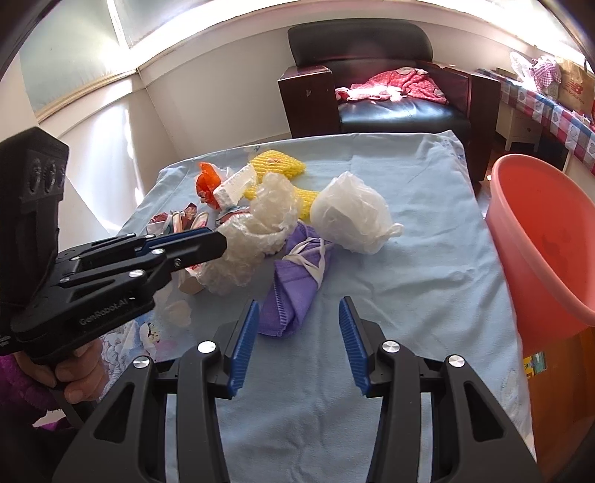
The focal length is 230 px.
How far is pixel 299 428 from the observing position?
105mm

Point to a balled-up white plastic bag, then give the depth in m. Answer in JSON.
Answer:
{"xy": [353, 215], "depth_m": 0.155}

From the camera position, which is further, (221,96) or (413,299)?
(221,96)

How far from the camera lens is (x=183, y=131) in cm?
137.0

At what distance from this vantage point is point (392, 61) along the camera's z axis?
2.750 feet

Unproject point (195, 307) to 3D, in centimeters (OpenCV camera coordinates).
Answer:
(-9.3, 5.7, 18.8)

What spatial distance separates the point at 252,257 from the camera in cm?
16.3

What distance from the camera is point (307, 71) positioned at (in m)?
0.663

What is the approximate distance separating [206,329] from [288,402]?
0.299ft

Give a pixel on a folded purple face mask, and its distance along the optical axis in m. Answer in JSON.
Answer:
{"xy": [294, 286], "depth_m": 0.153}

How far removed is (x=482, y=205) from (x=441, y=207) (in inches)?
34.59

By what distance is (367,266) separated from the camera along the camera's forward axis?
6.97 inches

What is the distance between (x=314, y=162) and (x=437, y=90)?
976mm

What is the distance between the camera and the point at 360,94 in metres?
0.820

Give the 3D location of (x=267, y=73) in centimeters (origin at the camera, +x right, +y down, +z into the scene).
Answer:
(-18.6, -103.9, 109.6)

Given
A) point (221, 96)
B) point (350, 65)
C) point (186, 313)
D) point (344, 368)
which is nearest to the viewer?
point (344, 368)

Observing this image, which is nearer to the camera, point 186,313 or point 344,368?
point 344,368

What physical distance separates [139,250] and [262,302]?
0.341ft

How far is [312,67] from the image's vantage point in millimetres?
792

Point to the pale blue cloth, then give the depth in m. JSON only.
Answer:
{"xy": [428, 267], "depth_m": 0.160}
